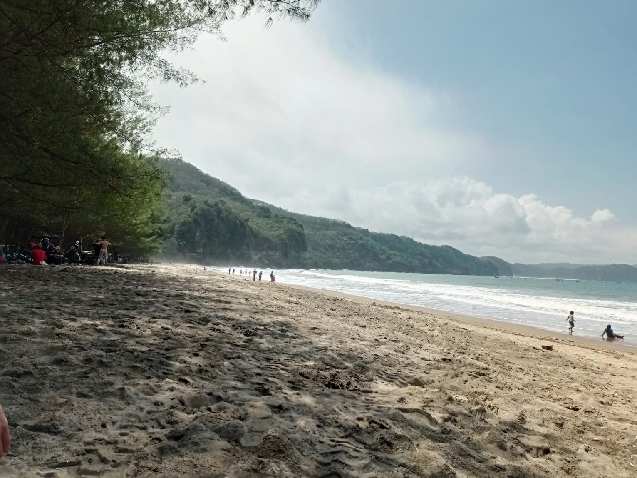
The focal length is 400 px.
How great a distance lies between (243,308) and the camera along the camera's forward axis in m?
7.62

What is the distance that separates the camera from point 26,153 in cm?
697

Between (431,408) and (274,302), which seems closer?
(431,408)

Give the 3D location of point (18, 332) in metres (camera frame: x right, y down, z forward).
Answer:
(-3.07, 0.96, 4.12)

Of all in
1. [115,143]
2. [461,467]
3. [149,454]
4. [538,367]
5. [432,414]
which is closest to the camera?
[149,454]

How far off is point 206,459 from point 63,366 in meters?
1.86

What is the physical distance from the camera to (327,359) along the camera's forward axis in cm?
496

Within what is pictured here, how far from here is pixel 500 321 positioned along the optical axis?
786 inches

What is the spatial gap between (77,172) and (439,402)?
806cm

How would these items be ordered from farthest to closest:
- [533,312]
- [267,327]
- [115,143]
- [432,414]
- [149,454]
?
[533,312], [115,143], [267,327], [432,414], [149,454]

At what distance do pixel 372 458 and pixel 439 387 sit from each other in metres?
2.16

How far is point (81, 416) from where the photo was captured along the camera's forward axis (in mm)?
2651

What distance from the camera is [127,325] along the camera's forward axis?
502cm

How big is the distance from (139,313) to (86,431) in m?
3.61

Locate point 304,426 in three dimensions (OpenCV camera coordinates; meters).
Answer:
(-0.10, 1.36, 2.90)

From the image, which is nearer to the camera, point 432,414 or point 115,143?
point 432,414

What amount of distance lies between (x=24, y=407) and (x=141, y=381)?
84cm

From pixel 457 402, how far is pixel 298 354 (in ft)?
6.23

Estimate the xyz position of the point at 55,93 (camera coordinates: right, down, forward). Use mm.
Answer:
(-4204, -2323, 6426)

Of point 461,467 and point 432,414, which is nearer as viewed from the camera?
point 461,467

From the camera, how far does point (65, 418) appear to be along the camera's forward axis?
2583 millimetres

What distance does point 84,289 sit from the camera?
26.1 feet

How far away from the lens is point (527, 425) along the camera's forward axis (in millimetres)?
3826
